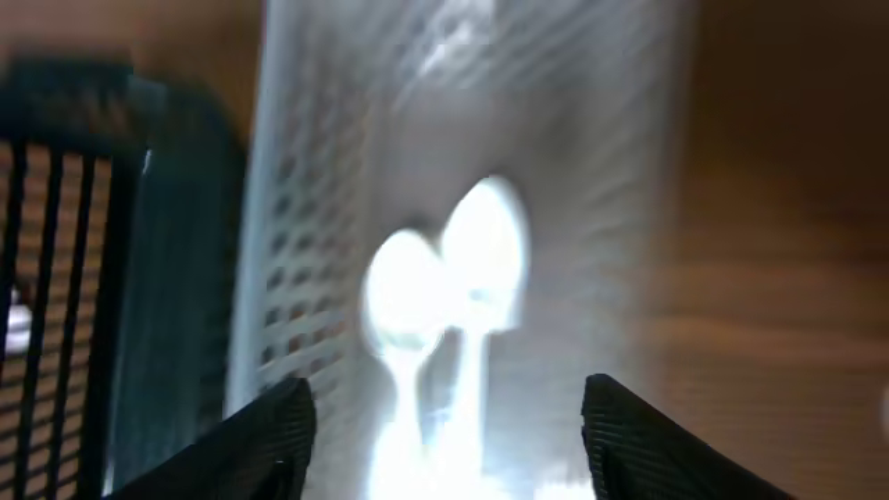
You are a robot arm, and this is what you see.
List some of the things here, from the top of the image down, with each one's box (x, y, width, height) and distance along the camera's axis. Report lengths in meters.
1. gray plastic basket: [226, 0, 466, 499]; 0.228 m
2. white plastic spoon: [435, 176, 94, 305]; 0.220 m
3. white plastic spoon: [363, 229, 93, 271]; 0.224 m

